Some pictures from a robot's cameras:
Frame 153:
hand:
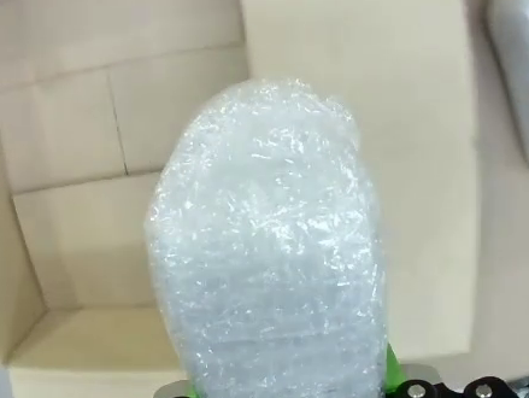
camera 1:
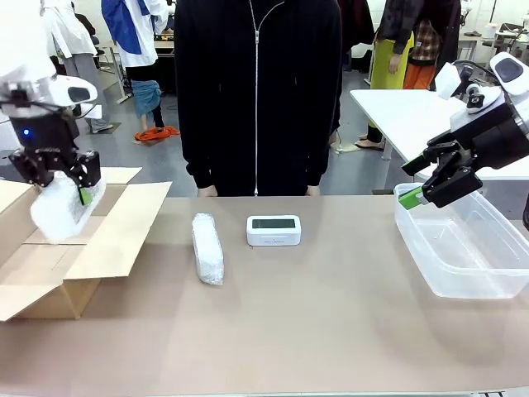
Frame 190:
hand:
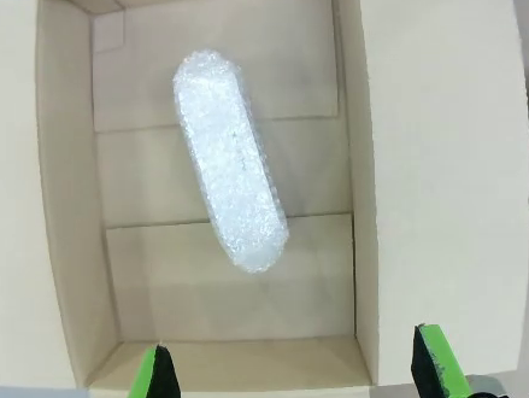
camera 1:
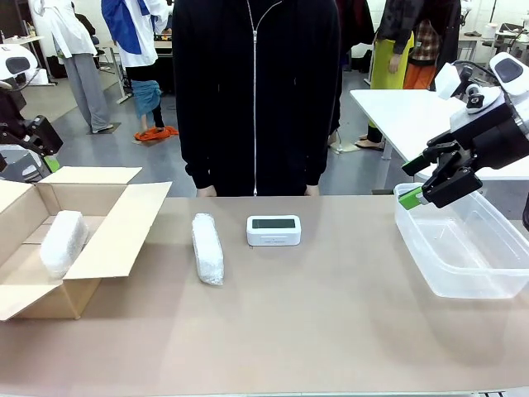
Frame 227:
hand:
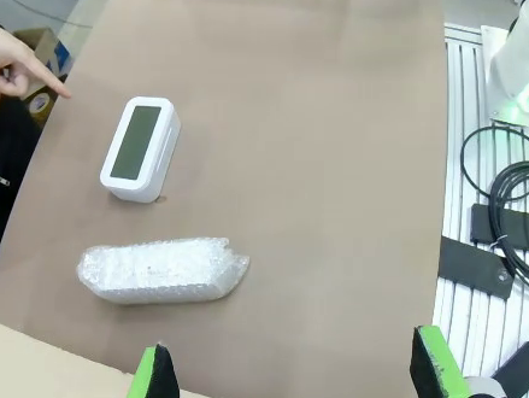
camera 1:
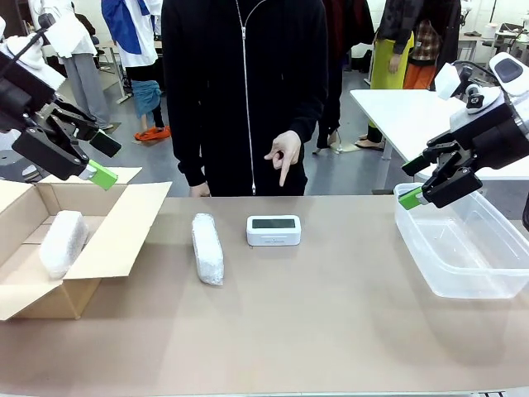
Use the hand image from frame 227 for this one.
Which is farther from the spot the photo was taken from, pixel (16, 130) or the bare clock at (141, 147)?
pixel (16, 130)

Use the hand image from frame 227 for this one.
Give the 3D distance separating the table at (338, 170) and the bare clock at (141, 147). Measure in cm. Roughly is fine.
25 cm

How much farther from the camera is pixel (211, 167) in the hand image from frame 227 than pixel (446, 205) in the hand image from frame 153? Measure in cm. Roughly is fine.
33 cm

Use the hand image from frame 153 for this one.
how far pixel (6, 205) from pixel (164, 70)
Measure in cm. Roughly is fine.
19 cm

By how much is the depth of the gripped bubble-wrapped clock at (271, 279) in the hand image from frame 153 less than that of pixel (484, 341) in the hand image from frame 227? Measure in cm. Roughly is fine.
48 cm

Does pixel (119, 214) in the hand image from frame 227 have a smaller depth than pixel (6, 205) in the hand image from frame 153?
no

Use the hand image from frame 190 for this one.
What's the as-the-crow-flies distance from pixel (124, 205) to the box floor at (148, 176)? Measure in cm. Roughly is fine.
4 cm

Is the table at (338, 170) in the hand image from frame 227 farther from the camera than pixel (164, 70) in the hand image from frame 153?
yes

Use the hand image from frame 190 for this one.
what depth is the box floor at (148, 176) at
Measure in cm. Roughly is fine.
41 cm

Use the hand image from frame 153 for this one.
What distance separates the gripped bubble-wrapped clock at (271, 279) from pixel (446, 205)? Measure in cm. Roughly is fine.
18 cm

